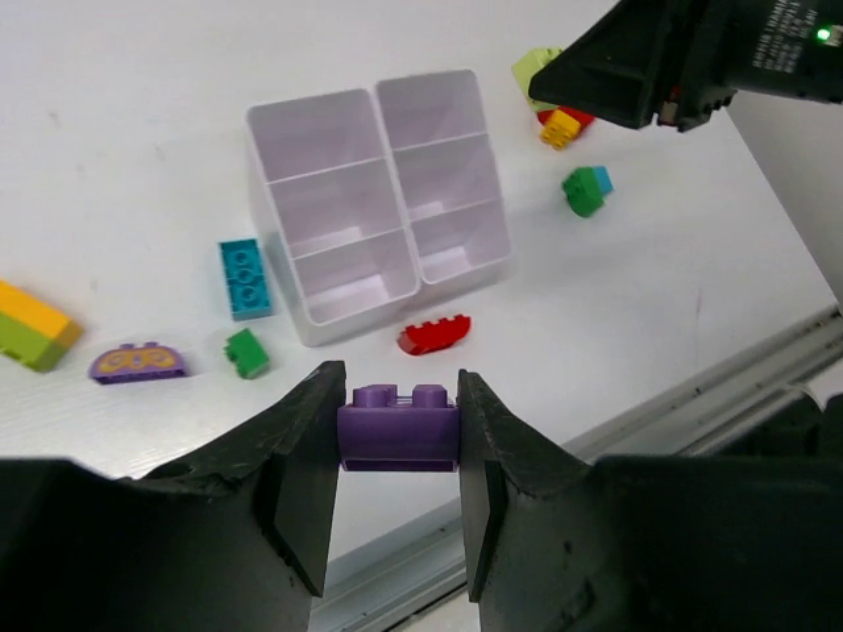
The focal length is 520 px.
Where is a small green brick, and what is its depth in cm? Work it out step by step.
Location: (244, 349)
Endpoints: (234, 336), (259, 374)
Span in the image = √((259 − 234)² + (374 − 336)²) = 45 px
Real span ≈ 3.6 cm
Depth = focal length × real span ÷ span in the image = 520 × 3.6 ÷ 45 = 41.6 cm
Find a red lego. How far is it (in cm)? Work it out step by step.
Location: (431, 336)
Endpoints: (399, 343), (469, 328)
Span in the image = √((469 − 399)² + (343 − 328)²) = 72 px
Real span ≈ 6.3 cm
Depth = focal length × real span ÷ span in the image = 520 × 6.3 ÷ 72 = 45.5 cm
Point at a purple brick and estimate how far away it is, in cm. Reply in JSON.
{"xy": [387, 433], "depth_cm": 13.4}
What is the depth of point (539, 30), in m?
0.658
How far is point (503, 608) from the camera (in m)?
0.076
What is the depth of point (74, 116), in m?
0.444
